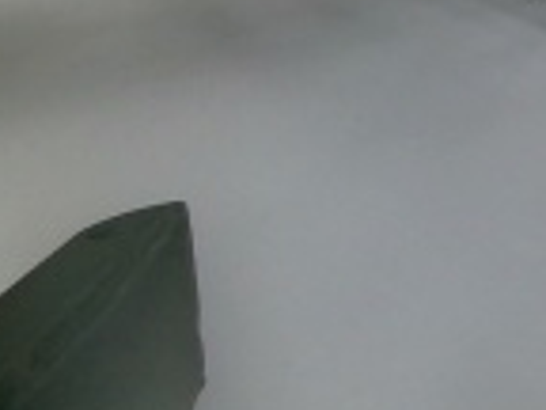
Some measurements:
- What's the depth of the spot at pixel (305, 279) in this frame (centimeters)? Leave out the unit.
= 23.4
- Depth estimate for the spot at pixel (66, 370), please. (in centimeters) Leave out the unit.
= 7.5
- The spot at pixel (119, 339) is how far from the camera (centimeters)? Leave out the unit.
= 8.3
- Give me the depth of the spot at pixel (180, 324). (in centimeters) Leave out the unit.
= 9.5
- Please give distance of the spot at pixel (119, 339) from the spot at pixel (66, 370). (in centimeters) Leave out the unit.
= 0.9
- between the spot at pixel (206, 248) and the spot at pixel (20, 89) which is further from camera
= spot at pixel (20, 89)
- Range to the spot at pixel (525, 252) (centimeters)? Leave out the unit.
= 21.8
